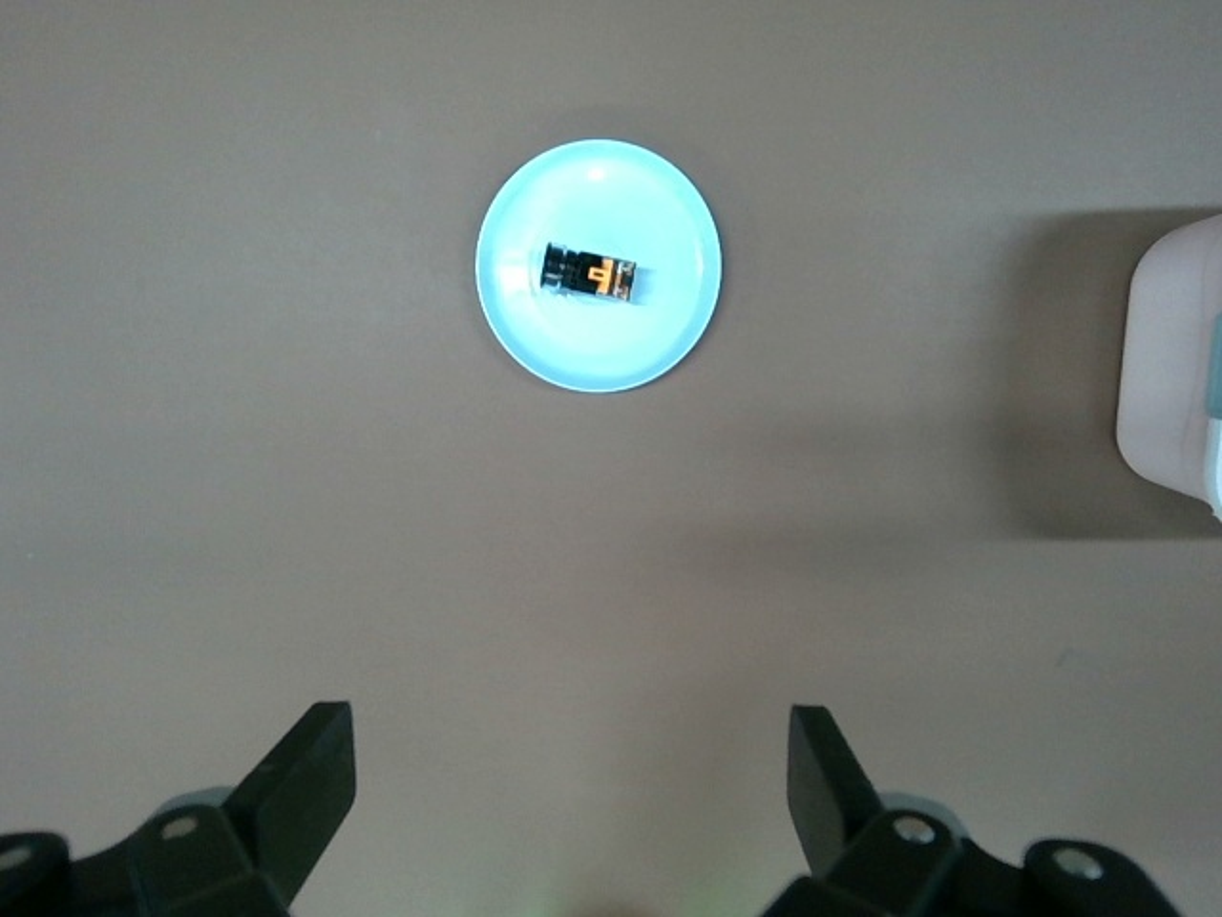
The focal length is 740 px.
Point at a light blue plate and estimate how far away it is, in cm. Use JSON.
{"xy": [613, 199], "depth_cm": 56.0}
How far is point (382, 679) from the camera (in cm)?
63.8
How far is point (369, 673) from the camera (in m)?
0.638
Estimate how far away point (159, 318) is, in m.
0.590
